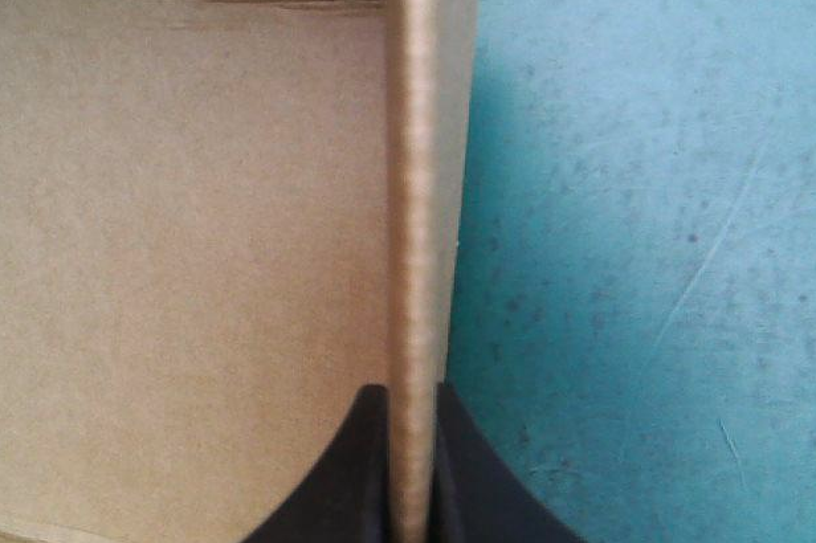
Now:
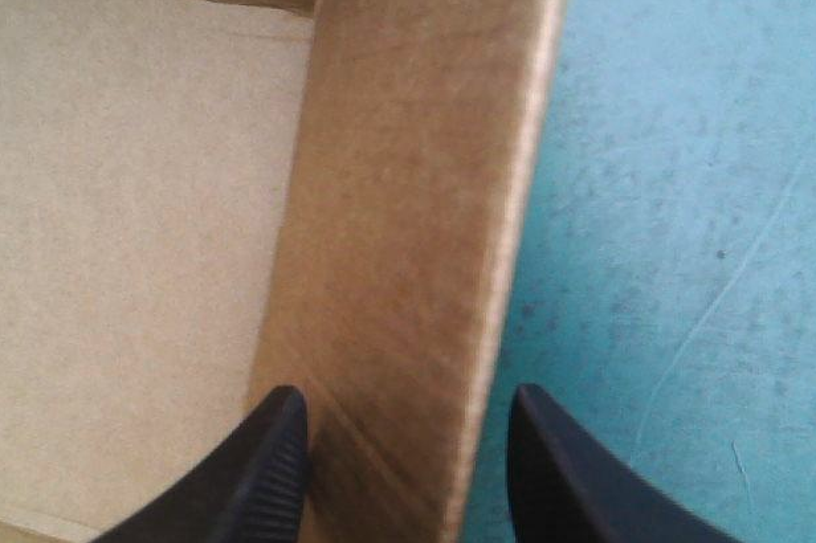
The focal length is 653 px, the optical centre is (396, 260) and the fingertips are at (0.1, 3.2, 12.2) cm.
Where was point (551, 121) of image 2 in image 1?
[522, 124]
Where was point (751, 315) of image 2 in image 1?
[727, 295]
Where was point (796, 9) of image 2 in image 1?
[746, 1]
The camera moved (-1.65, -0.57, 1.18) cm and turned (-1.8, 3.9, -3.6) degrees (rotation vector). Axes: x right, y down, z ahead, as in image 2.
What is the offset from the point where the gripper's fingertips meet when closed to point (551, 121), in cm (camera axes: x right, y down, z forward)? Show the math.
Match in image 1: (522, 124)
Lens distortion: small
Corrected for the turn = (522, 124) rotated by (1.8, -3.9, 3.6) degrees = (486, 111)
Parallax in x = 486 - 551 = -65 px
Pixels from centre = 486 - 396 = 90 px
Depth = (focal length · move right - pixels from centre · move ahead) / parallax = (653 · (-1.65) - 90 · 1.18) / (-65) = (-1077.45 - 106.2) / (-65) = -1183.65 / (-65) = 18.2 cm
Right of the camera = (x - centre x) · depth / focal length = (551 - 396) · 18.2 / 653 = 4.3 cm
Down from the camera = (y - centre y) · depth / focal length = (121 - 260) · 18.2 / 653 = -3.9 cm
Offset = (right, down, depth) - fingertips = (4.3, -3.9, 18.2) - (0.1, 3.2, 12.2) = (4.2, -7.1, 6.0) cm
Between the fingers? no
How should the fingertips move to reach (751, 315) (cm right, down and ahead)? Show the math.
Match in image 1: (727, 295)
Lens distortion: small
Corrected for the turn = (727, 295) rotated by (1.8, -3.9, 3.6) degrees = (670, 292)
Parallax in x = 670 - 751 = -81 px
Pixels from centre = 670 - 396 = 274 px
Depth = (focal length · move right - pixels from centre · move ahead) / parallax = (653 · (-1.65) - 274 · 1.18) / (-81) = (-1077.45 - 323.32) / (-81) = -1400.77 / (-81) = 17.3 cm
Right of the camera = (x - centre x) · depth / focal length = (751 - 396) · 17.3 / 653 = 9.4 cm
Down from the camera = (y - centre y) · depth / focal length = (315 - 260) · 17.3 / 653 = 1.5 cm
Offset = (right, down, depth) - fingertips = (9.4, 1.5, 17.3) - (0.1, 3.2, 12.2) = (9.3, -1.7, 5.1) cm
Between the fingers? no
